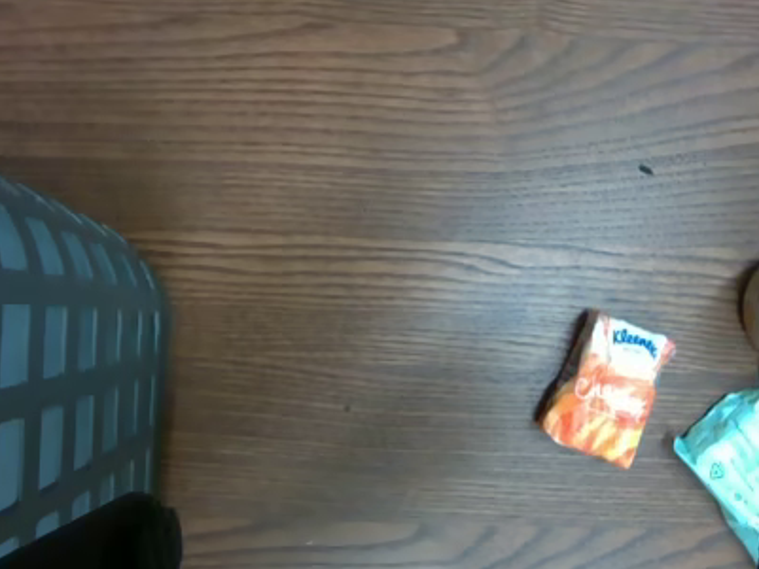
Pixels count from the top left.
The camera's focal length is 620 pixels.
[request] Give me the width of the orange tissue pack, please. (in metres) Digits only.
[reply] 0.05
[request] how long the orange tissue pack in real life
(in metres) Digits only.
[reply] 0.07
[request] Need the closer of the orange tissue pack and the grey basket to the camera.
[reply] grey basket
